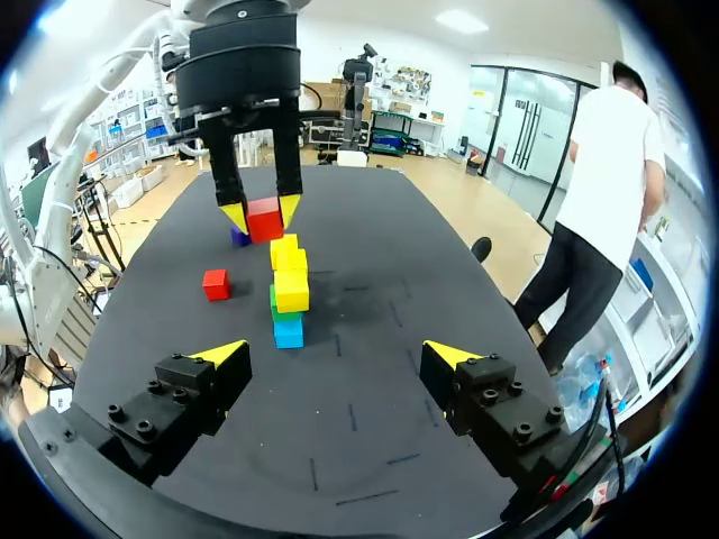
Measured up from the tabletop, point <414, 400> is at 0.000 meters.
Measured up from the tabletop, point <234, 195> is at 0.163 meters.
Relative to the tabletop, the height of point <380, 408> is 0.000 meters.
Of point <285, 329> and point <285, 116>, point <285, 116> is higher.
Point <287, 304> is 0.072 meters above the tabletop.
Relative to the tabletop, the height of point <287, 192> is 0.162 meters.
